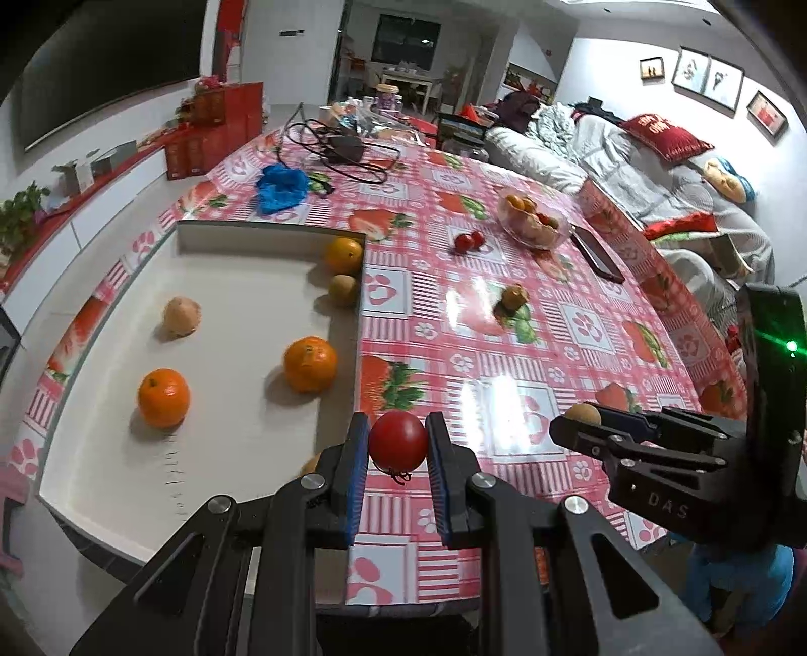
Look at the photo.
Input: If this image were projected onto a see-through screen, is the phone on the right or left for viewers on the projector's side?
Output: right
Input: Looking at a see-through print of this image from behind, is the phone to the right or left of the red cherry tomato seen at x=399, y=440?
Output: left
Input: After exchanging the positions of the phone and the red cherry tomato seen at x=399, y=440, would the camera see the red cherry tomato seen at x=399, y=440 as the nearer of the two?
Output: no
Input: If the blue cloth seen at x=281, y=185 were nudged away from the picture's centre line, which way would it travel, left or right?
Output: left
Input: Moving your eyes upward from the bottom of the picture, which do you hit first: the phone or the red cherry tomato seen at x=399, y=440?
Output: the red cherry tomato
